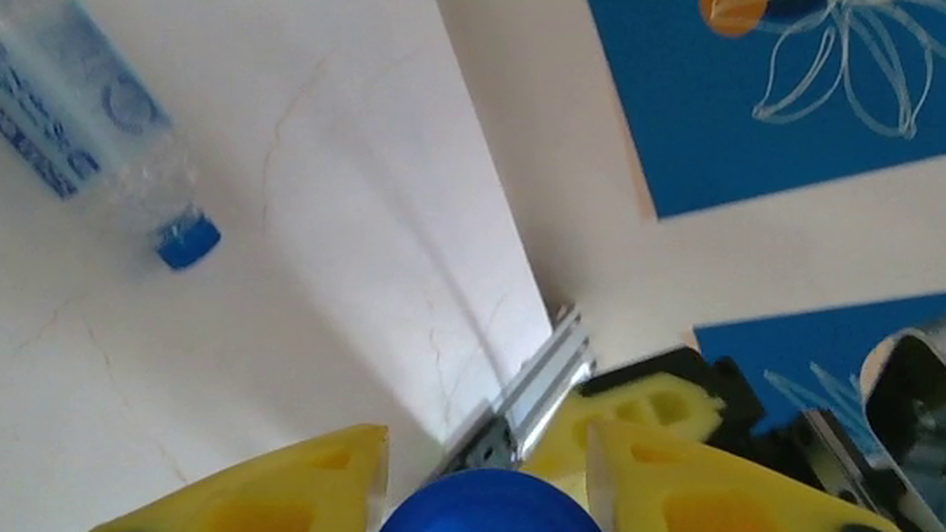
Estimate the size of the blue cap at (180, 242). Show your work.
Physical span ≈ 3.1 cm
Opposite edges: (161, 256), (212, 222)
Span in pixels = √((212 - 161)² + (256 - 222)²) = 61 px
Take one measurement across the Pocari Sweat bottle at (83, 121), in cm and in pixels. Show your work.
Physical span ≈ 6.5 cm
Opposite edges: (29, 165), (137, 79)
Span in pixels = √((137 - 29)² + (165 - 79)²) = 138 px
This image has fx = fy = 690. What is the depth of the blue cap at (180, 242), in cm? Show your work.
Depth = focal length · physical span / span in pixels = 690 · 3.1 / 61 = 35.1 cm
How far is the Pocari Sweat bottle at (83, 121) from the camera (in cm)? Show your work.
Depth = focal length · physical span / span in pixels = 690 · 6.5 / 138 = 32.5 cm
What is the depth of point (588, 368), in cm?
79.5
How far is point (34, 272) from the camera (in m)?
0.332
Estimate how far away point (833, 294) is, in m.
0.670
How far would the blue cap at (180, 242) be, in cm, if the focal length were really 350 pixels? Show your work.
Depth = focal length · physical span / span in pixels = 350 · 3.1 / 61 = 17.8 cm
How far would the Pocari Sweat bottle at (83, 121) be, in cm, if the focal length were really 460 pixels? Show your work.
Depth = focal length · physical span / span in pixels = 460 · 6.5 / 138 = 21.7 cm
